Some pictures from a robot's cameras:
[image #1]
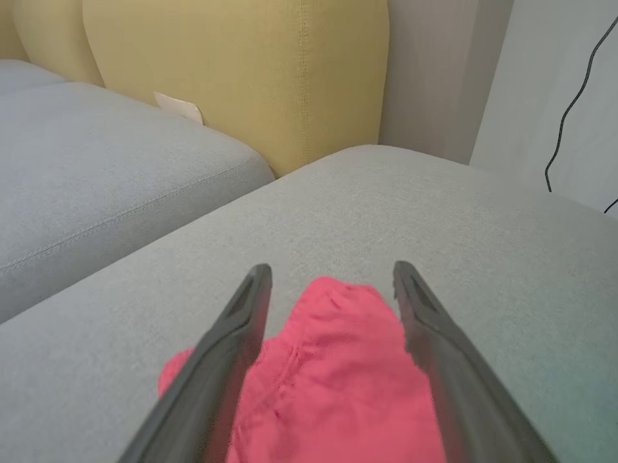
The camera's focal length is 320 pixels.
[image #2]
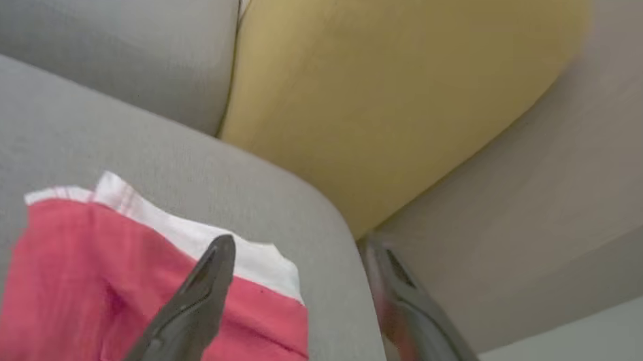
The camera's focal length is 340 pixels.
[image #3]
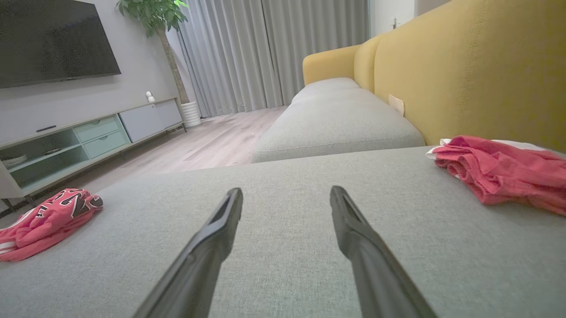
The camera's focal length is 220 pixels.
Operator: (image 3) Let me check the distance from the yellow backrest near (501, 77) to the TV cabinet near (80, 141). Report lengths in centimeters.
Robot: 261.4
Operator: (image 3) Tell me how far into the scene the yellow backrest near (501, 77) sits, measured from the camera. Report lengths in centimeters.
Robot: 45.2
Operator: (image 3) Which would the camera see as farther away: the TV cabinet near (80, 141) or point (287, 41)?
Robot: point (287, 41)
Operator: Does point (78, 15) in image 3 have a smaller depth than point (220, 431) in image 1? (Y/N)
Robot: N
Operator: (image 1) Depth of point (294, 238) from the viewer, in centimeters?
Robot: 36.5
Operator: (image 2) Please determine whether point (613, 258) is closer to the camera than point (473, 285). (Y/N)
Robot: Y
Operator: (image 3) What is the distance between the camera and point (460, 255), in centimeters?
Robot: 20.2
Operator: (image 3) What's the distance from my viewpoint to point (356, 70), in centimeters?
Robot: 224.6
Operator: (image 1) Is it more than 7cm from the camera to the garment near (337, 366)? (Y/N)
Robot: Y
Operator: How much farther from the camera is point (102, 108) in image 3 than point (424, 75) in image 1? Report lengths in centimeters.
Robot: 164.5
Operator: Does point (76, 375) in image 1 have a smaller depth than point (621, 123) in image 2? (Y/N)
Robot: Y
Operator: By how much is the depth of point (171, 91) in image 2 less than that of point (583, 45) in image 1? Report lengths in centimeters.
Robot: 26.0
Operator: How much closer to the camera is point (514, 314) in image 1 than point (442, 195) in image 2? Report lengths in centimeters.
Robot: 25.4
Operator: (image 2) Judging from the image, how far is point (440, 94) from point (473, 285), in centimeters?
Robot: 25.1
